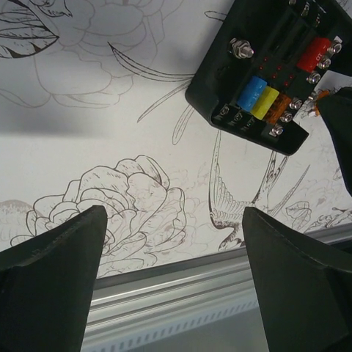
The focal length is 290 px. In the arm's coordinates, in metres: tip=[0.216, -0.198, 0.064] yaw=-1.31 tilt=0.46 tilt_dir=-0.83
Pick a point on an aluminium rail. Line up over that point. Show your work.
Aluminium rail: at (184, 282)
Spot straight below the gripper: (131, 152)
Offset right in the image ≈ 0.043 m
Offset up in the image ≈ -0.187 m
Image right, in the arm's axes = (cos(yaw), sin(yaw)) = (cos(-1.31), sin(-1.31)) = (0.258, -0.966)
Image up, in the arm's axes = (-sin(yaw), cos(yaw)) = (0.966, 0.258)
Move = offset right × image right + offset up × image up = 0.043 × (0.258, -0.966) + (-0.187) × (0.966, 0.258) = (-0.170, -0.090) m
Goal = tip + move = (0.216, -0.198) + (-0.170, -0.090) = (0.046, -0.288) m
Length of the move = √((-0.170)² + (-0.090)²) = 0.192 m
Lined up already (within 0.02 m)? 0.192 ≥ 0.02, so no
